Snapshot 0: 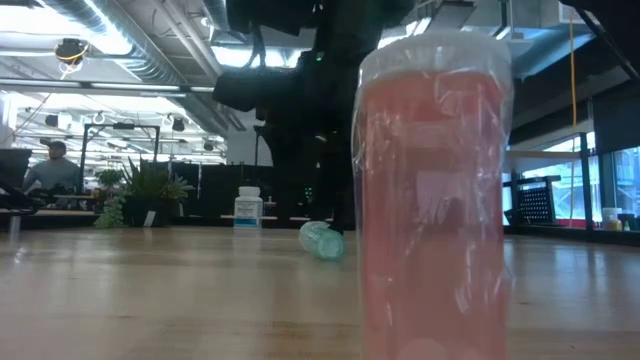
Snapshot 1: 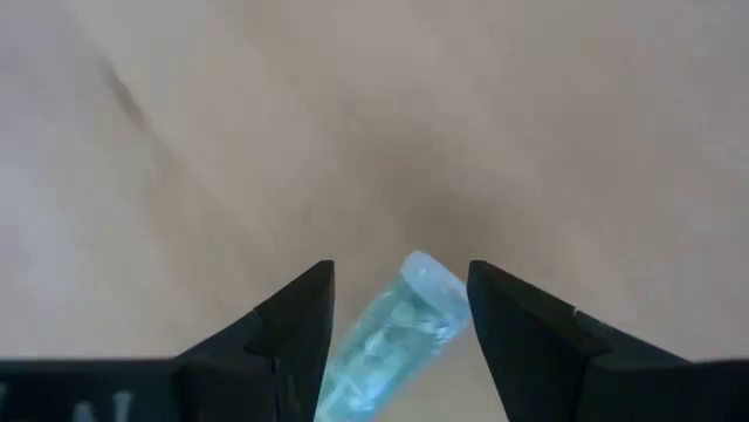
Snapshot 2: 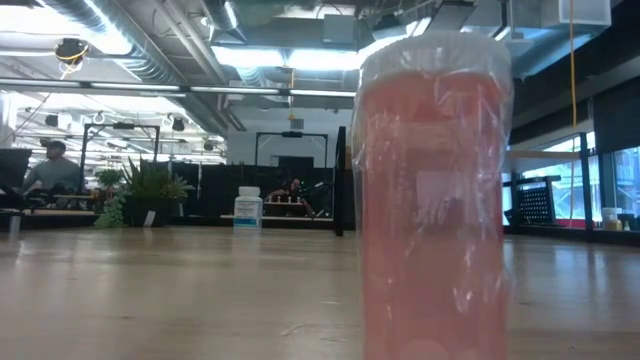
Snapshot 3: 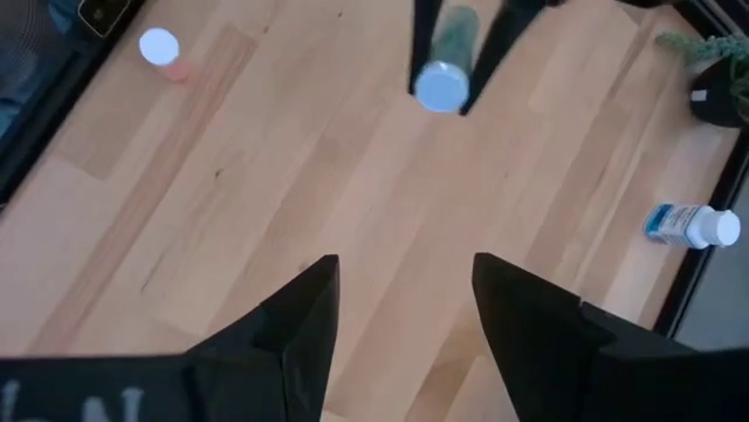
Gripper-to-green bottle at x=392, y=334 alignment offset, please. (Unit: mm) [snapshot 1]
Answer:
Adjust 5 millimetres left and 32 millimetres down.
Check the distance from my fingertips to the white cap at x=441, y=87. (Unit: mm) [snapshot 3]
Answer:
117 millimetres.
